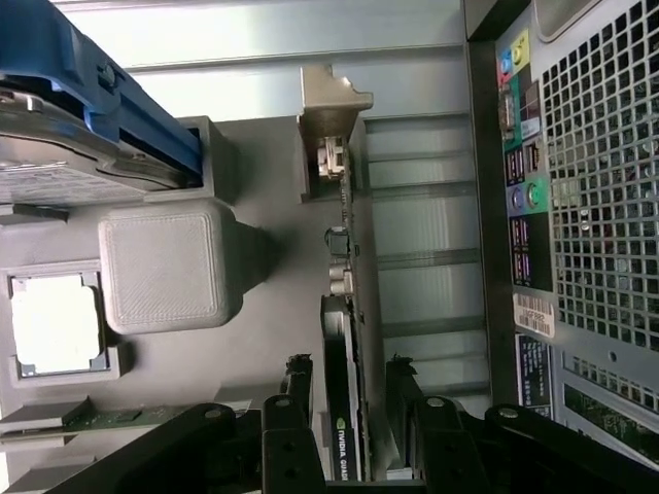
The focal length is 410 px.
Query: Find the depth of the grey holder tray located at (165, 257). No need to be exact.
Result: Its depth is about 9 centimeters.
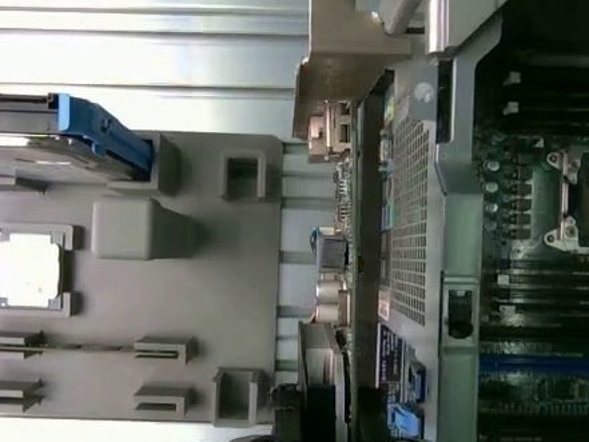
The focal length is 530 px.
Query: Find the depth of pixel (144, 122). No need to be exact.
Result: Its depth is about 39 centimeters.
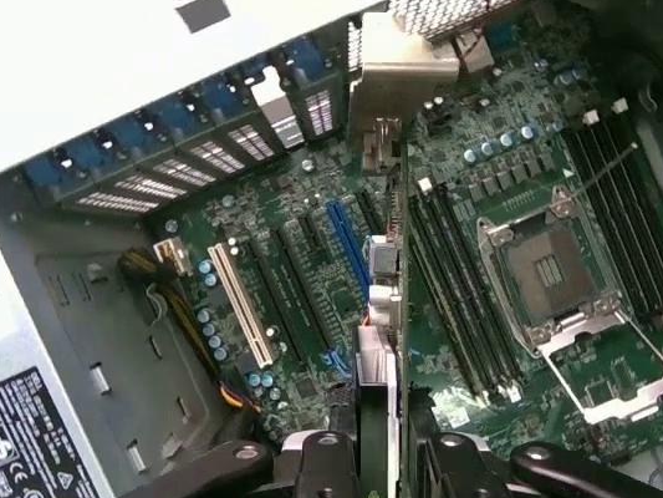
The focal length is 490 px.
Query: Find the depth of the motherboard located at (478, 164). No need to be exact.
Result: Its depth is about 32 centimeters.
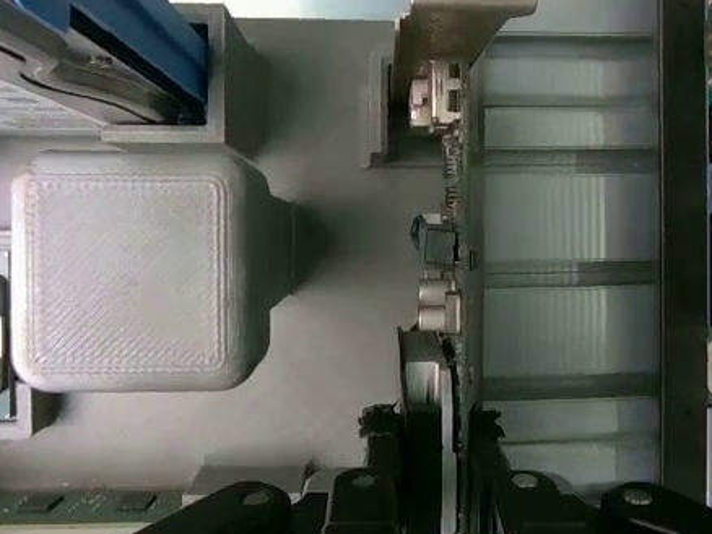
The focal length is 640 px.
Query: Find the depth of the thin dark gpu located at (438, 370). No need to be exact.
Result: Its depth is about 14 centimeters.
